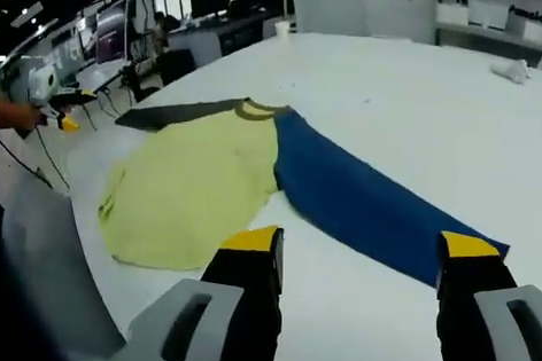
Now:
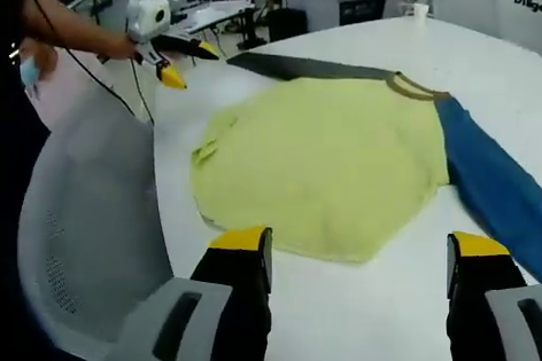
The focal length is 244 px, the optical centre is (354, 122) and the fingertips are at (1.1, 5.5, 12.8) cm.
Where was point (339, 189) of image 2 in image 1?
[195, 214]
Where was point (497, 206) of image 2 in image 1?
[324, 200]
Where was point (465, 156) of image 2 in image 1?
[296, 162]
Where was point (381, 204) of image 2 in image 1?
[224, 219]
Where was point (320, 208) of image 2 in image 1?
[185, 234]
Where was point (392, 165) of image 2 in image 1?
[233, 184]
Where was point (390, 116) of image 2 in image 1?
[236, 141]
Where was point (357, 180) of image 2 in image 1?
[208, 203]
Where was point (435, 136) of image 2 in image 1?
[271, 150]
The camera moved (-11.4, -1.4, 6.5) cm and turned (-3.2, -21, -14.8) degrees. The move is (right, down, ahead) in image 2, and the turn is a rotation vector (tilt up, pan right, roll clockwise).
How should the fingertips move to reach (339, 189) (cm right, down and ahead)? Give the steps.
Match in image 1: (195, 214)
Lens distortion: too large to triangulate
Depth: about 26.7 cm
Right of the camera: about -1.7 cm
Down from the camera: about 7.6 cm
Offset = (right, down, depth) - fingertips = (-1.7, 7.6, 26.7) - (1.1, 5.5, 12.8) = (-2.8, 2.1, 13.9) cm
Is that point where the fingertips would close? no
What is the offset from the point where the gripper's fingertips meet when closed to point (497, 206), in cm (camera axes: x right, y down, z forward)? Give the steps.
Match in image 1: (324, 200)
Lens distortion: too large to triangulate
Depth: about 23.4 cm
Right of the camera: about 16.5 cm
Down from the camera: about 9.8 cm
Offset = (right, down, depth) - fingertips = (16.5, 9.8, 23.4) - (1.1, 5.5, 12.8) = (15.4, 4.3, 10.6) cm
Is that point where the fingertips would close? no
